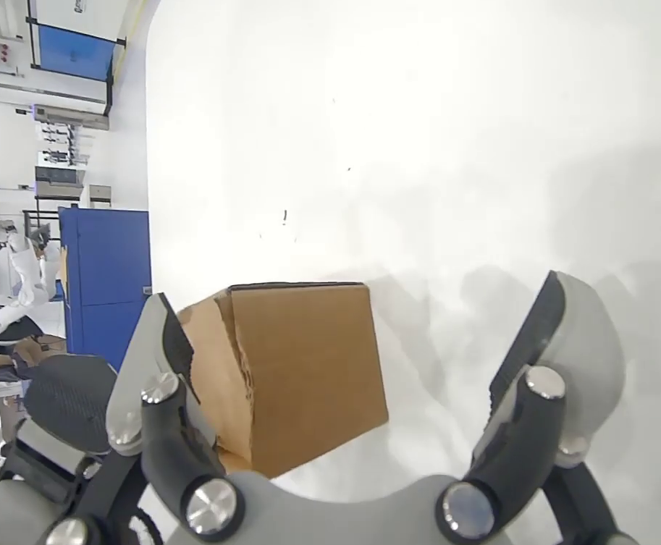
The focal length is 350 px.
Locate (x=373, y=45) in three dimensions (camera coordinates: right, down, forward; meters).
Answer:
(0.025, -0.125, 0.189)

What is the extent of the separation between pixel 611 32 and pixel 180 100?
500 millimetres

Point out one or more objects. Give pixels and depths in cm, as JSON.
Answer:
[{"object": "carton", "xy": [302, 369], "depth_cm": 15.6}]

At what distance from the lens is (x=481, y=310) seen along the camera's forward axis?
5.77 inches

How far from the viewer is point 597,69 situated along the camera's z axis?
11.2cm

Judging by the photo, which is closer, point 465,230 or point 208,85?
point 465,230

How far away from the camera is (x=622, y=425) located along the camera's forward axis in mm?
110

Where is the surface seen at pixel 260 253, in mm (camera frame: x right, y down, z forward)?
(-56, -16, 295)

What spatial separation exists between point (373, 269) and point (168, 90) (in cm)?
51.3

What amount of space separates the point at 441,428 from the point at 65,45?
5780 mm

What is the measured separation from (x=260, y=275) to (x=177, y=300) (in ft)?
0.87

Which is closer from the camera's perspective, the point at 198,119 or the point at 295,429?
the point at 295,429

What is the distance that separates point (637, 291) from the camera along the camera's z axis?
4.19 inches

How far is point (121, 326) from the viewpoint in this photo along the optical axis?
120.4 centimetres

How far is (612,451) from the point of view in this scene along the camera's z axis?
11.2 cm

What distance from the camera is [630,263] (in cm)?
10.8

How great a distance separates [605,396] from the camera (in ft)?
0.25

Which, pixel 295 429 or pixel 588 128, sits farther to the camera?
pixel 295 429
